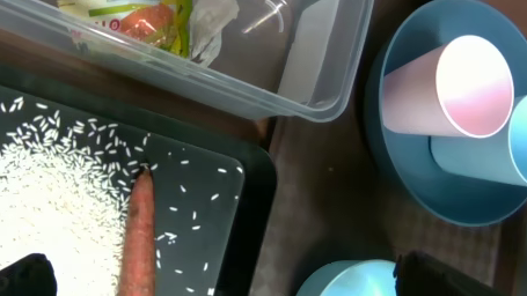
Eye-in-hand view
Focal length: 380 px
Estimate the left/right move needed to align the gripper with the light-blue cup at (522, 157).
About 25 cm to the right, I think.
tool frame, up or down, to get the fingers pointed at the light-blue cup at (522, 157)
In the gripper's frame, pointing straight at the light-blue cup at (522, 157) requires the gripper to move down.
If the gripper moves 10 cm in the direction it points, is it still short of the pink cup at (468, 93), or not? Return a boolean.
true
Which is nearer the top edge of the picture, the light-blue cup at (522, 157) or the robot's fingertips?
The light-blue cup at (522, 157) is closer to the top edge than the robot's fingertips.
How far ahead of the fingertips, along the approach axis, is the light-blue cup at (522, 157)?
About 21 cm along the axis.
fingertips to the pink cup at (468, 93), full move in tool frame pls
Using the gripper's own axes, the move from the fingertips to the pink cup at (468, 93) is 20 cm to the right, 3 cm down and 22 cm forward.
